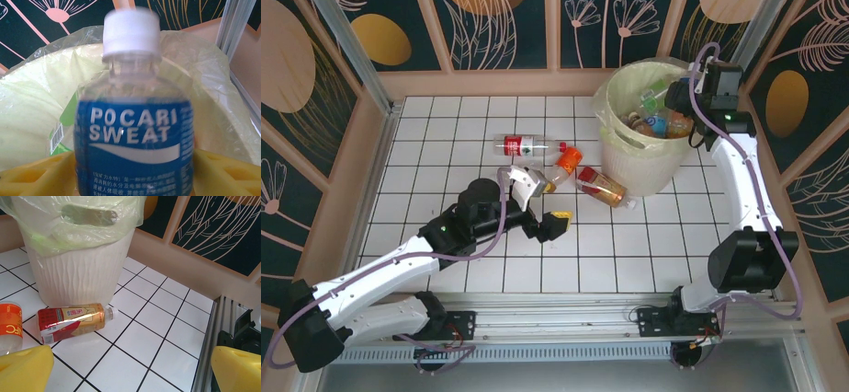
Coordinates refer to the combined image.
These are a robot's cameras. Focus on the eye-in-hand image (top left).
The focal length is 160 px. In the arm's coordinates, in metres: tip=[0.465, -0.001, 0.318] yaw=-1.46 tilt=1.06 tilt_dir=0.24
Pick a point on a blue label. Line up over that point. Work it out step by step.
Blue label: at (132, 139)
Spot straight below the gripper: (133, 159)
Gap right in the image ~ 0.008 m
Gap up in the image ~ -0.001 m
Image right, in the arm's axes = (cos(yaw), sin(yaw)) = (cos(-1.46), sin(-1.46)) = (0.111, -0.994)
Image up, in the arm's axes = (-sin(yaw), cos(yaw)) = (0.994, 0.111)
Move = gap right * image right + gap up * image up = 0.008 * (0.111, -0.994) + (-0.001) * (0.994, 0.111) = (0.000, -0.008) m
New position = tip + move = (0.465, -0.001) + (0.000, -0.008) = (0.465, -0.009) m
Distance to move = sqrt(0.000**2 + (-0.008)**2) = 0.008 m
Lined up already (within 0.02 m)? 0.008 < 0.02, so yes
